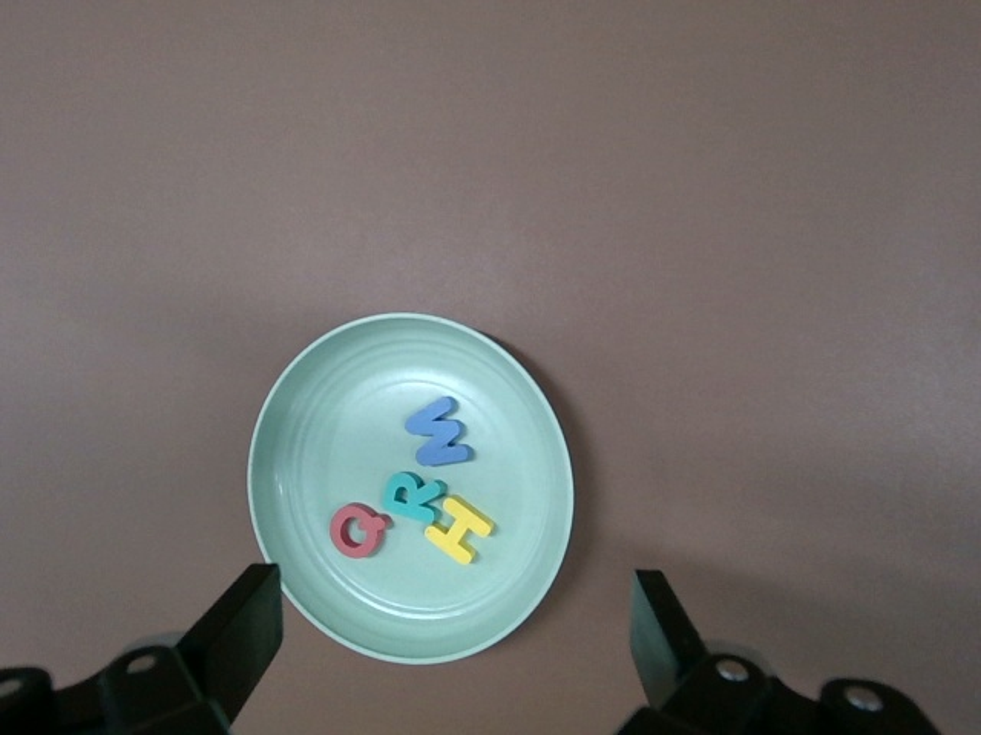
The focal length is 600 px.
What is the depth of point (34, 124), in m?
0.44
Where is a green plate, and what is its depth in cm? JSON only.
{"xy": [331, 440], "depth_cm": 37.1}
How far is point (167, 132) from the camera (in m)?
0.41
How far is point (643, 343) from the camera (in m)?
0.33
